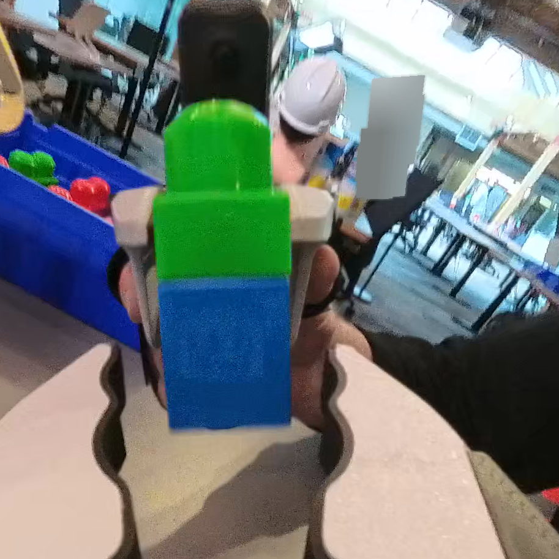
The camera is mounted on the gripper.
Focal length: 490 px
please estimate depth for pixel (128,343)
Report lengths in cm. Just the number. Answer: 44.7
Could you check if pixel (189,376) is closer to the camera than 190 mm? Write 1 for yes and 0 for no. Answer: 1
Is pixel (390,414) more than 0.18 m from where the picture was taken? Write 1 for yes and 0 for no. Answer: 0
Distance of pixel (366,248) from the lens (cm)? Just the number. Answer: 225.4
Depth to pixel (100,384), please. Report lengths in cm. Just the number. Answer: 10.2
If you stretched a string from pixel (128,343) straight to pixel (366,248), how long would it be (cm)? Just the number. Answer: 187.9
